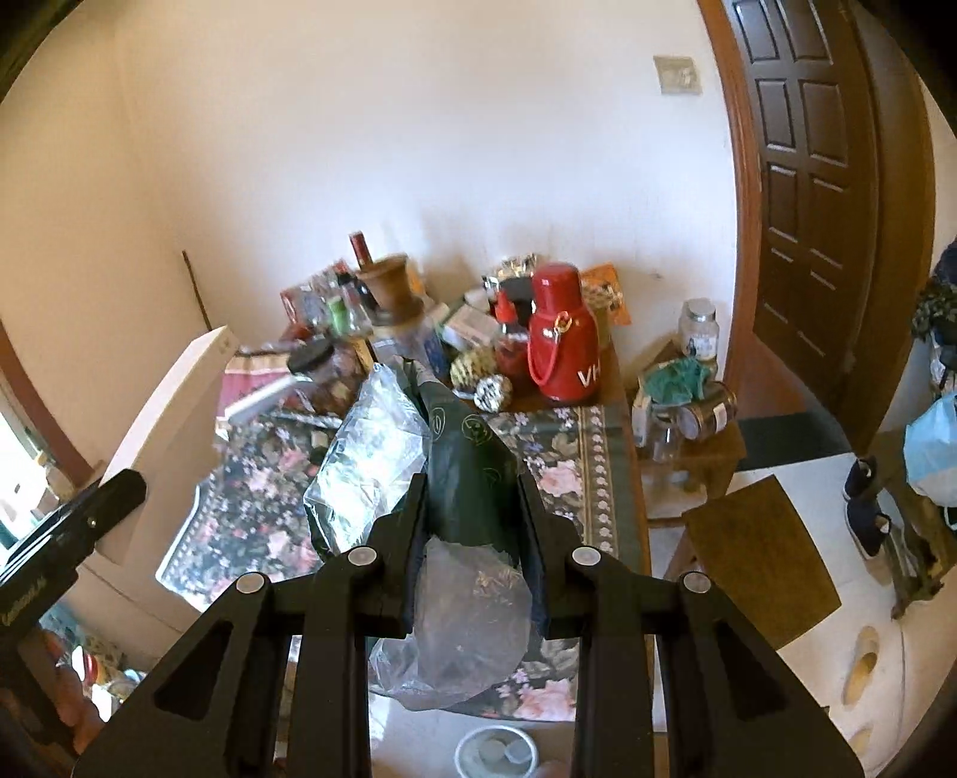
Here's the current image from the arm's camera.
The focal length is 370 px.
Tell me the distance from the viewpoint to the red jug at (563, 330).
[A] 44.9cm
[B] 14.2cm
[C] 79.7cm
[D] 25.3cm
A
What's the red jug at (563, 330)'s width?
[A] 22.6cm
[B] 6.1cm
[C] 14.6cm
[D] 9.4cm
D
